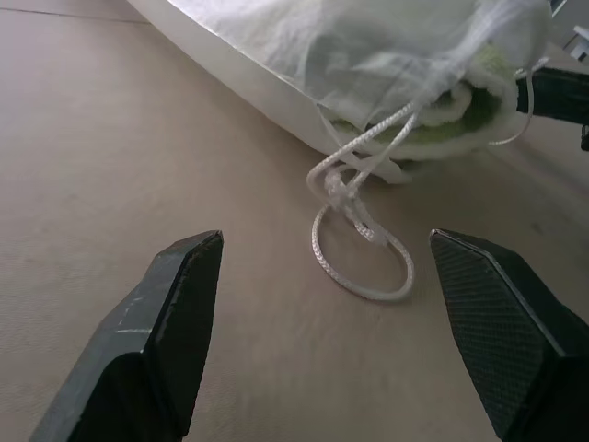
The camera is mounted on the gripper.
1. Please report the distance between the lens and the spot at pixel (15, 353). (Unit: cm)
9.3cm
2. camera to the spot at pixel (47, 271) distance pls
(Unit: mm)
110mm
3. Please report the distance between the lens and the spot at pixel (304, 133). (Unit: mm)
176mm
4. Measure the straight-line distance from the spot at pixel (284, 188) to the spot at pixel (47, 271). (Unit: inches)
3.8in
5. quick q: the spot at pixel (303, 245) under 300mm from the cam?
Yep
